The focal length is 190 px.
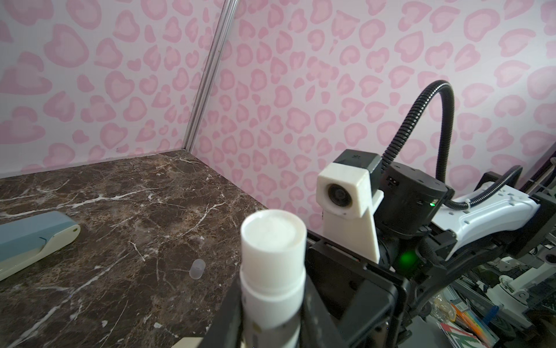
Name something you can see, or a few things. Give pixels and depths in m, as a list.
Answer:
- small translucent cap [197, 268]: 0.383 m

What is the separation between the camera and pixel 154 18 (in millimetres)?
504

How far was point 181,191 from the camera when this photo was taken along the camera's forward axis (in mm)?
576

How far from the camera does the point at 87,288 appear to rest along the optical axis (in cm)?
29.5

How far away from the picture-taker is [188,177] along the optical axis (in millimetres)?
650

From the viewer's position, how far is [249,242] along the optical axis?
0.064 metres

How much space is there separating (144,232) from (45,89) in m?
0.335

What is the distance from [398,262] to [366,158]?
16.6cm

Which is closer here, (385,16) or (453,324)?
(385,16)

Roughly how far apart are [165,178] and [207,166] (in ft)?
0.651

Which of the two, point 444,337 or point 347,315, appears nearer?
point 347,315

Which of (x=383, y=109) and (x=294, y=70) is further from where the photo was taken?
(x=294, y=70)

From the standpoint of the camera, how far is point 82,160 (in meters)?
0.517

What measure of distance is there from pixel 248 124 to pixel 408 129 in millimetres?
642

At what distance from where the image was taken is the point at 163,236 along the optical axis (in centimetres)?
42.8

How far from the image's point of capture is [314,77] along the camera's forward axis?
2.152 feet

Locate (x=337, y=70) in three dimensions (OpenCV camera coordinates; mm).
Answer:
(218, -312, 630)

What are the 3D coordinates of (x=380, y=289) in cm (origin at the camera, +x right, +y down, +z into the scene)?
(7.7, 7.5, 13.6)
